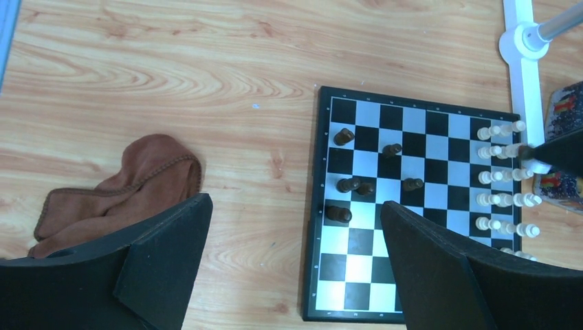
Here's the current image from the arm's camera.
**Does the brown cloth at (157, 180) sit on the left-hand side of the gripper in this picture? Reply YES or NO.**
YES

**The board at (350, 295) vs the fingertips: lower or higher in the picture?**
In the picture, the board at (350, 295) appears lower than the fingertips.

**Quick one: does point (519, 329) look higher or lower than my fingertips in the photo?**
Point (519, 329) is lower in the photo.

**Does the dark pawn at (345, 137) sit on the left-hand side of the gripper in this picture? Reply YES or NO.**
NO

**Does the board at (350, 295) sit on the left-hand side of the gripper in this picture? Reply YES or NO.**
NO

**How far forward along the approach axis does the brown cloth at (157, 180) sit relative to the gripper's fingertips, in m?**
Around 0.102 m to go.

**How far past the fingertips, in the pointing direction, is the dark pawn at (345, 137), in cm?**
About 16.1 cm along the axis.

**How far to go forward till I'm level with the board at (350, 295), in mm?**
Estimated 27 mm.

